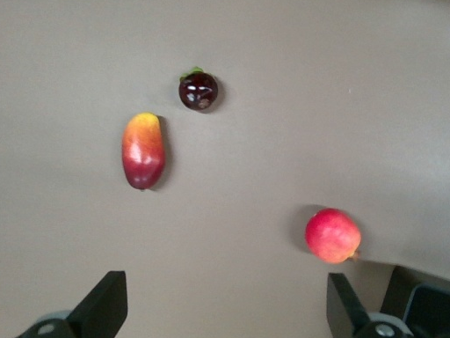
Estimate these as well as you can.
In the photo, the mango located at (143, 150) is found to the left of the gripper.
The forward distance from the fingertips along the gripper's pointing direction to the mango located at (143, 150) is 36.2 cm.
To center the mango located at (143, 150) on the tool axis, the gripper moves 15.0 cm left and 4.7 cm up.
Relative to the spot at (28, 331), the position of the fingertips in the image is higher.
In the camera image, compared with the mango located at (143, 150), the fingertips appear lower.
